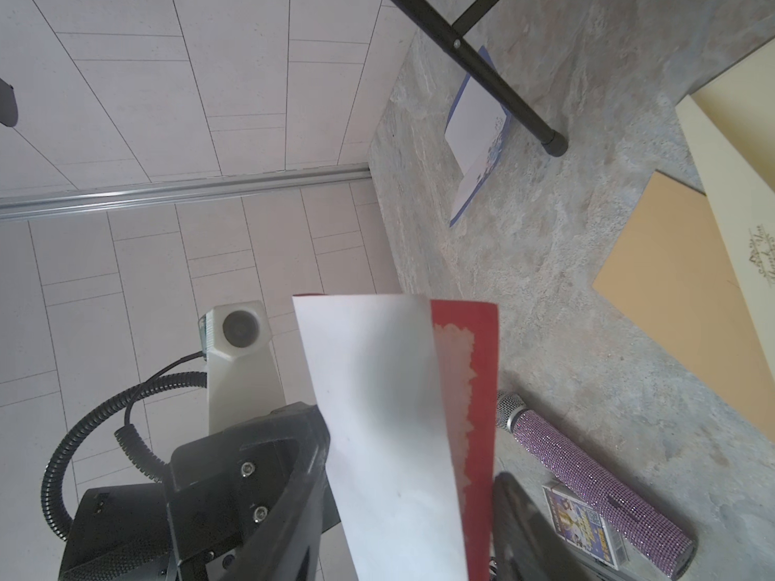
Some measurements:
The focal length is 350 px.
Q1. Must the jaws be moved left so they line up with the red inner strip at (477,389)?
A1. No.

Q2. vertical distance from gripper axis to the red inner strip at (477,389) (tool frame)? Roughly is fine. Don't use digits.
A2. Three centimetres up.

